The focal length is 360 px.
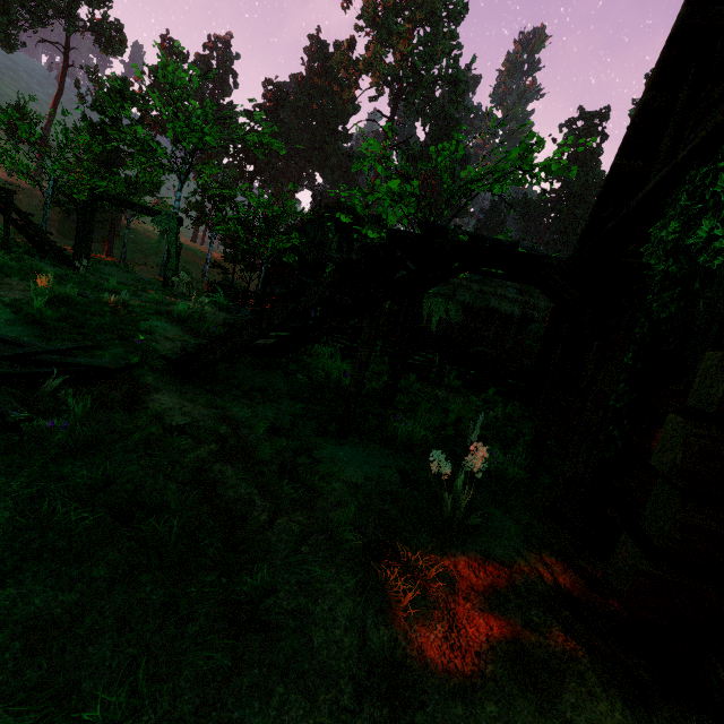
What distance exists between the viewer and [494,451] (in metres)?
3.87

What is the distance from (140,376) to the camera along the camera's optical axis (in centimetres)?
415

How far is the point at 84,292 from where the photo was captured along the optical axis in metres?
8.92

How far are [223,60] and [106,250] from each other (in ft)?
141

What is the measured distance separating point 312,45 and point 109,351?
68680 millimetres

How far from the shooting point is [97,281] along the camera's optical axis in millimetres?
13680

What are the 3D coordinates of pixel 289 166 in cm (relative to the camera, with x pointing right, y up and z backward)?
(-1213, 3243, -6016)

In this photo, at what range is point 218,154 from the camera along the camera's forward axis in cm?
4834

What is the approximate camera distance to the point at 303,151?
5650 cm

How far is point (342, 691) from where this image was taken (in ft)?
5.30

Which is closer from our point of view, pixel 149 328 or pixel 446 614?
pixel 446 614

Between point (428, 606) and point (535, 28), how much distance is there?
112673 millimetres

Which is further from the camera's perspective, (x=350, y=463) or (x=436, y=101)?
(x=436, y=101)

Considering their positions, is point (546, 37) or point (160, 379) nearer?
point (160, 379)

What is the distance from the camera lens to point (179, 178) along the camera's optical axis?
24453mm

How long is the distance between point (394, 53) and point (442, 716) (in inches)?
2348

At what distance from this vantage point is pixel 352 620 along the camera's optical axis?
188cm

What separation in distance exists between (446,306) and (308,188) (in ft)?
181

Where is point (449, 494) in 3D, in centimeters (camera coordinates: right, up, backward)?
(64, -97, -265)

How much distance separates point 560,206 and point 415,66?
28114mm

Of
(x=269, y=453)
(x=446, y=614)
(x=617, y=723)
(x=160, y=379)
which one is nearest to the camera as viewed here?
(x=617, y=723)

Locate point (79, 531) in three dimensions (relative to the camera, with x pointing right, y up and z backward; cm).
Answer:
(-157, -94, -202)

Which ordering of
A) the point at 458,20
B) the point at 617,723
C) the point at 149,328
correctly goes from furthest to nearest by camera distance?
1. the point at 458,20
2. the point at 149,328
3. the point at 617,723
